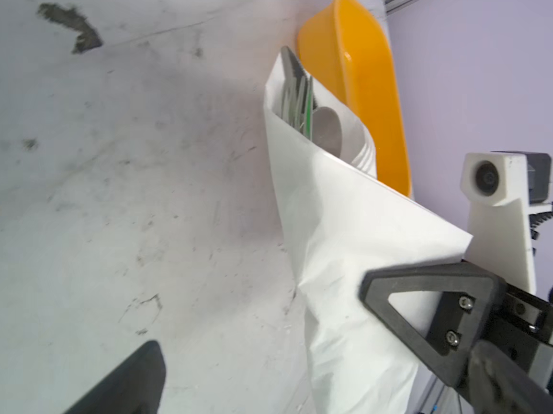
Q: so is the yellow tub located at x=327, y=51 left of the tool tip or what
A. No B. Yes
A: A.
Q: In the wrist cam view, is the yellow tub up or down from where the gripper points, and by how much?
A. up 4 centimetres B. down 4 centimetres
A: A.
